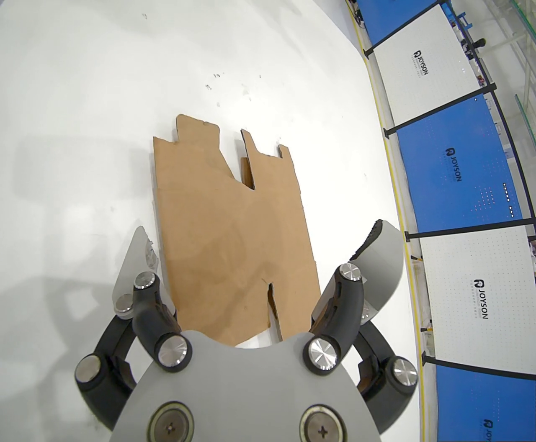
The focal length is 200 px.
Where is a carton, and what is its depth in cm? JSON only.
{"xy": [230, 225], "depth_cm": 17.4}
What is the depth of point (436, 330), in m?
2.15
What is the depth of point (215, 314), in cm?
15.2
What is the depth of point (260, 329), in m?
0.17
